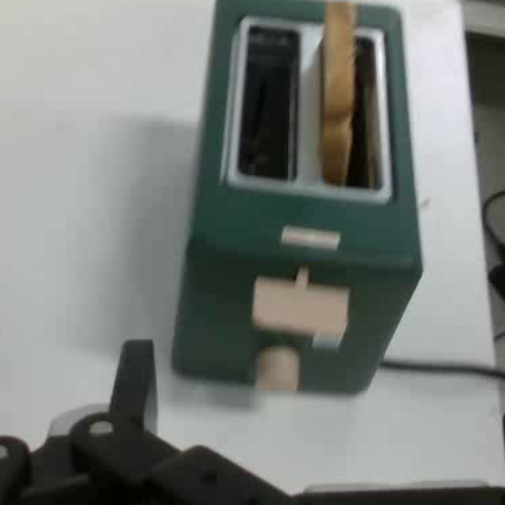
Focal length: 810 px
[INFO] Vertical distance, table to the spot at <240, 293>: 12.0 centimetres
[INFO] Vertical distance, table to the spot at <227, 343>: 6.0 centimetres
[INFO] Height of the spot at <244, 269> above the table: 14.3 centimetres
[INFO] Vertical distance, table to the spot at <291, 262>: 15.4 centimetres
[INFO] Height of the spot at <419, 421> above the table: 0.0 centimetres
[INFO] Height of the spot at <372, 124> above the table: 15.4 centimetres
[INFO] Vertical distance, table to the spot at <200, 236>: 15.7 centimetres
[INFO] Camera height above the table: 49.9 centimetres
